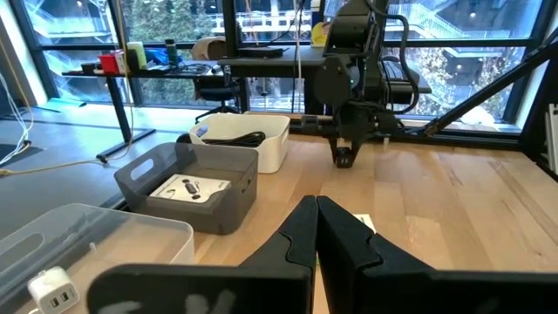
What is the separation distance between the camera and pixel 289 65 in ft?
3.323

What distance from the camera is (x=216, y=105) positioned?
376.5cm

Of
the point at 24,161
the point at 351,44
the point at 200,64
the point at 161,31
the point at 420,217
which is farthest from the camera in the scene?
the point at 161,31

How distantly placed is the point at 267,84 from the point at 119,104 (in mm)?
1555

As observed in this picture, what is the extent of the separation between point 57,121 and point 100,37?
126.9cm

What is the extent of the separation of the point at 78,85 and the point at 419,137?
4.937 m

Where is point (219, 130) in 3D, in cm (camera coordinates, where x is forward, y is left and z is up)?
(68.8, 15.2, 7.3)

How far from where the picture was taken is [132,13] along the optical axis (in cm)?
338.2

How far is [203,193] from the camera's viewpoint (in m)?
0.478

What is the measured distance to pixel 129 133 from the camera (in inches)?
122.70

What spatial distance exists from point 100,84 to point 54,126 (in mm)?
825

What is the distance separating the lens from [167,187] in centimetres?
49.7

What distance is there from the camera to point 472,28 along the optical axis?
298.7 centimetres

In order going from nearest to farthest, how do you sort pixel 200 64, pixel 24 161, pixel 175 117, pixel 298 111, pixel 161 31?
1. pixel 298 111
2. pixel 200 64
3. pixel 24 161
4. pixel 161 31
5. pixel 175 117

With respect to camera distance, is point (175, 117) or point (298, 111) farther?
point (175, 117)

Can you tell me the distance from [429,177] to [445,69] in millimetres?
3259

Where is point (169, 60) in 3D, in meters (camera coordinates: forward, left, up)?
(2.367, 0.945, 0.839)

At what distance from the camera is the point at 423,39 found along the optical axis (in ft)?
10.197

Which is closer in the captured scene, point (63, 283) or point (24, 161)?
point (63, 283)

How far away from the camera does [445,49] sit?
3103 millimetres

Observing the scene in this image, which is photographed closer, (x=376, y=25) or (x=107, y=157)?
(x=376, y=25)

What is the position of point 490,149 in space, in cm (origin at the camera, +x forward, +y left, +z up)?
(65.5, -48.9, 2.5)

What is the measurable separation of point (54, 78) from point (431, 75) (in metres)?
5.259
